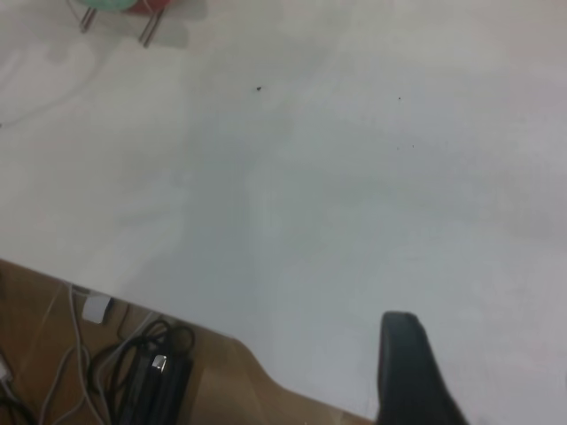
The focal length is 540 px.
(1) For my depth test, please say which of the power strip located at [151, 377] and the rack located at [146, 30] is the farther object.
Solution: Between the rack located at [146, 30] and the power strip located at [151, 377], the one that lies farther from the camera is the power strip.
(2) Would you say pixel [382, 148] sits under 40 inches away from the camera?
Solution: yep
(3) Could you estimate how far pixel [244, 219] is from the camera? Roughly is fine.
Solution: The camera sees pixel [244, 219] at a depth of 20 inches.
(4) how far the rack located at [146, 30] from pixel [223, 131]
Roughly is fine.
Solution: Taking depth into account, the rack located at [146, 30] and pixel [223, 131] are 6 inches apart.
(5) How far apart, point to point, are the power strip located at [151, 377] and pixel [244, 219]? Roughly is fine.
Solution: As the crow flies, the power strip located at [151, 377] to pixel [244, 219] is 42 inches.
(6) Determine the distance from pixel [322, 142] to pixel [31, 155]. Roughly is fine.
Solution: The straight-line distance between pixel [322, 142] and pixel [31, 155] is 12 inches.
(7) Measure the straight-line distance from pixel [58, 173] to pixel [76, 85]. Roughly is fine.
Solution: Measured in 3D, the distance from pixel [58, 173] to pixel [76, 85] is 4 inches.
